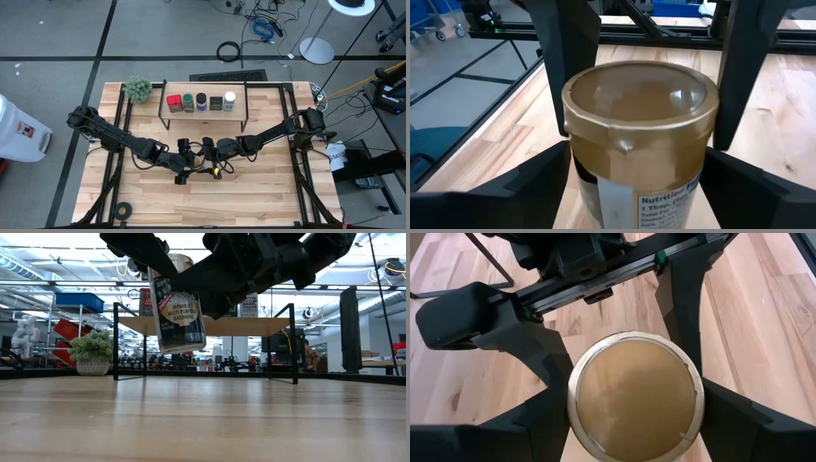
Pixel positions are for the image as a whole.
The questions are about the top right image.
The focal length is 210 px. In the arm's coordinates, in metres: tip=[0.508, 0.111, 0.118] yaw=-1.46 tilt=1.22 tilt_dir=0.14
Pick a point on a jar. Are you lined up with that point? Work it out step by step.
Jar: at (642, 127)
Going straight down, the gripper lands at: (633, 150)
Offset right in the image ≈ 0.001 m
Offset up in the image ≈ -0.030 m, ignoring height (the point only appears above the landing spot because of the viewpoint)
Image right, in the arm's axes = (cos(yaw), sin(yaw)) = (cos(-1.46), sin(-1.46)) = (0.111, -0.994)
Image up, in the arm's axes = (-sin(yaw), cos(yaw)) = (0.994, 0.111)
Move = offset right × image right + offset up × image up = 0.001 × (0.111, -0.994) + (-0.030) × (0.994, 0.111) = (-0.030, -0.004) m
Target = tip + move = (0.508, 0.111) + (-0.030, -0.004) = (0.478, 0.107) m
Length of the move = √((-0.030)² + (-0.004)²) = 0.030 m
Lined up (within 0.02 m)? 0.030 ≥ 0.02, so no
